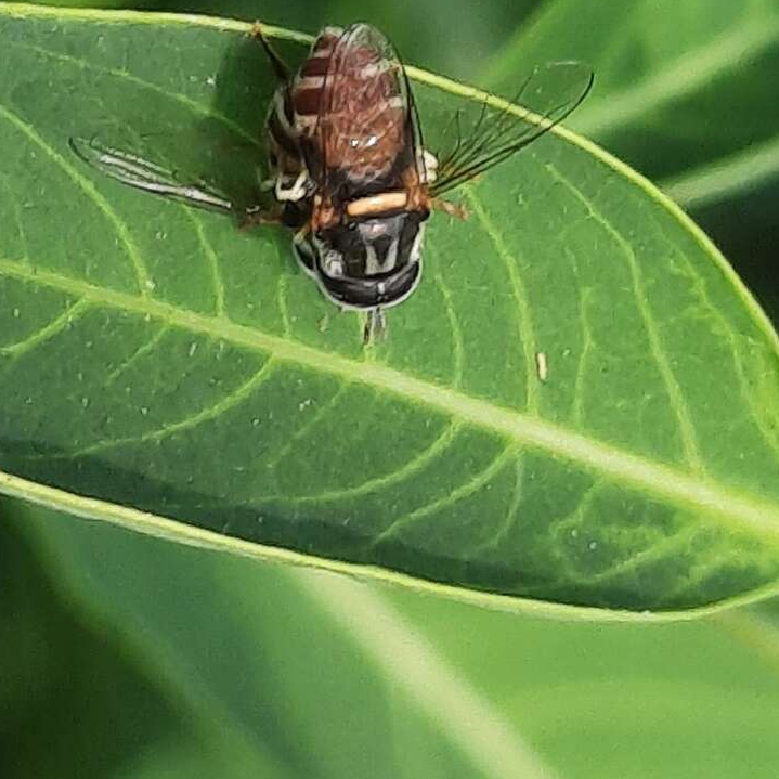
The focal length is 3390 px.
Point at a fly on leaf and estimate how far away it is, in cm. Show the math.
Location: (362, 164)
Edges: (127, 186), (584, 98)
Span in the image = sqrt((584 - 127)**2 + (186 - 98)**2) = 465 px
Physical span ~ 1.1 cm
Depth = focal length * physical span / span in the image = 3390 * 1.1 / 465 = 8.0 cm
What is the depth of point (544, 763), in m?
0.09
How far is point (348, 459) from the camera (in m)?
0.06
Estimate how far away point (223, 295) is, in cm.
6.6
